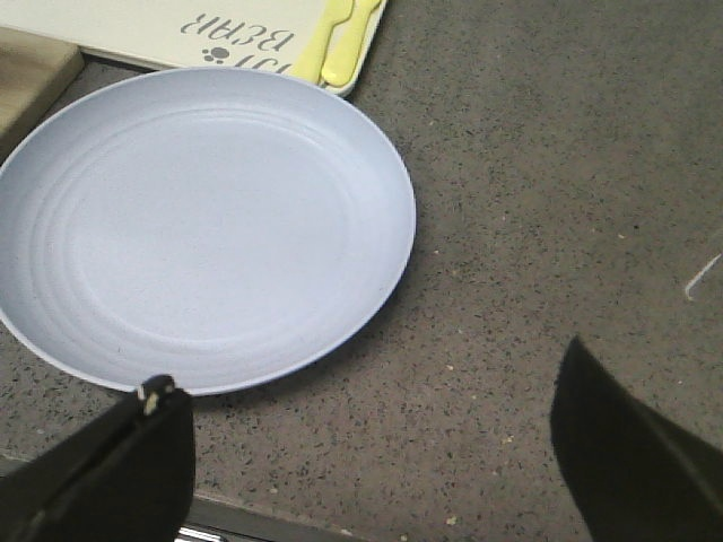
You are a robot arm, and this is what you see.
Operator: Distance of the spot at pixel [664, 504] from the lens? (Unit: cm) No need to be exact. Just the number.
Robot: 8
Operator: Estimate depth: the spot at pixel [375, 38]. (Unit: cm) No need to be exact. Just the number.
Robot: 45
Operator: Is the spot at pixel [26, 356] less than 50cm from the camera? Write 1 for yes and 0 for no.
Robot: 1
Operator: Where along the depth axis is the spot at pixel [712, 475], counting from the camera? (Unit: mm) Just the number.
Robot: 73
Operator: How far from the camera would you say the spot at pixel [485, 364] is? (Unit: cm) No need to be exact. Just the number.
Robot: 29
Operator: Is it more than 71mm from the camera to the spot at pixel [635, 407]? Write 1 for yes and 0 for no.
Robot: 1
